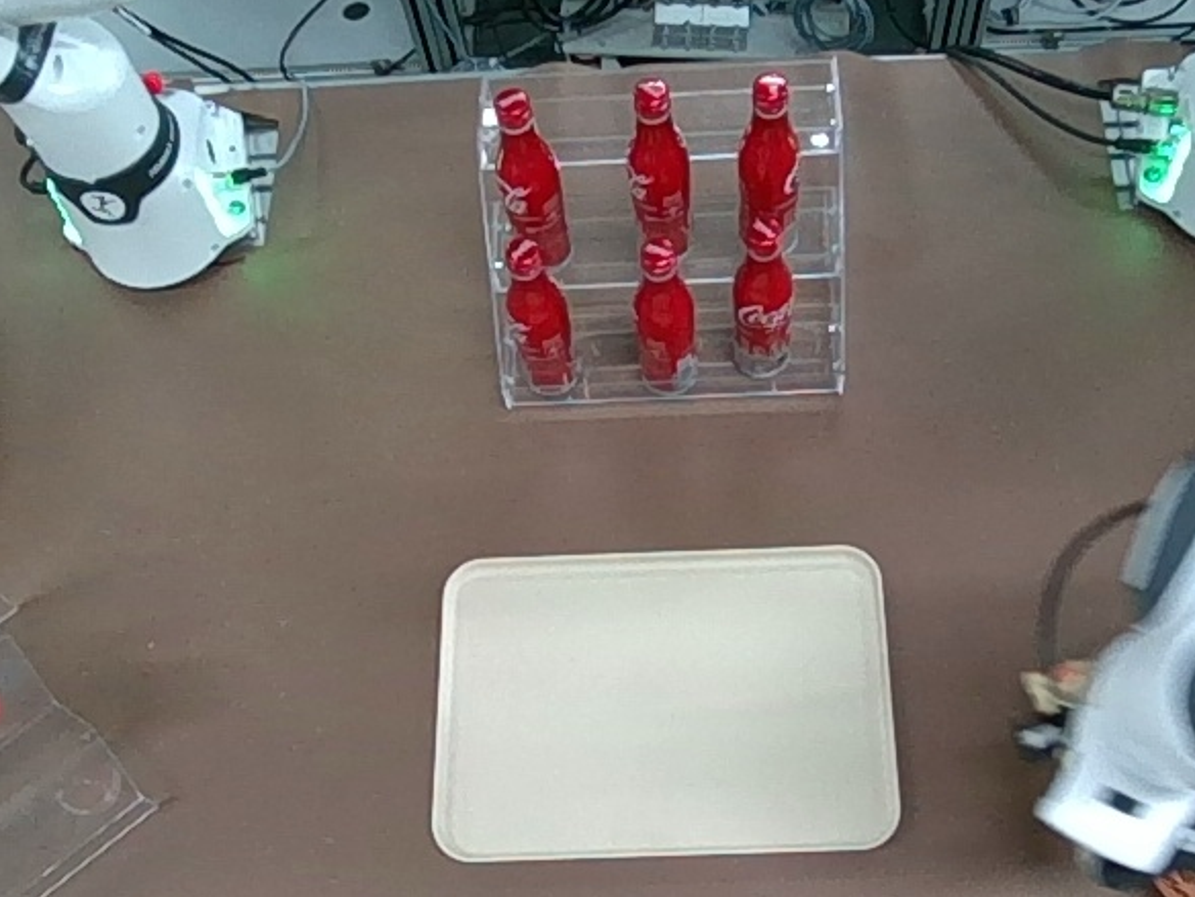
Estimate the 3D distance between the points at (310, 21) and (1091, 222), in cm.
161.5
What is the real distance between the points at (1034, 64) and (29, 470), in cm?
103.8
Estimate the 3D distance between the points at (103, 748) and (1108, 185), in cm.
104.9
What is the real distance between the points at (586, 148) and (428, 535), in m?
0.433
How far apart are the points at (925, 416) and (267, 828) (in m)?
0.666
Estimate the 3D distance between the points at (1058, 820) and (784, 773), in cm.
38.8
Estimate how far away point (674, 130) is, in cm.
106.7
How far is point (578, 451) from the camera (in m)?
1.215
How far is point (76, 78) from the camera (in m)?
1.102
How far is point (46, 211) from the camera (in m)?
1.343
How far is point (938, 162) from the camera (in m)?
1.319
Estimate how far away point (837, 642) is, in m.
1.128
